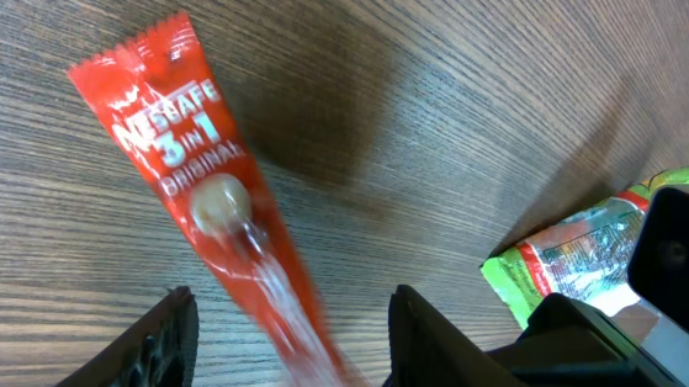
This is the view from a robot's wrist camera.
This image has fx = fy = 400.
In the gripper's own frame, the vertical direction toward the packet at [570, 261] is down.
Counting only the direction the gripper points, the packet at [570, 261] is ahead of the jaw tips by 13 centimetres.
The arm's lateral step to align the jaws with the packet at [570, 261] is 18 centimetres right.
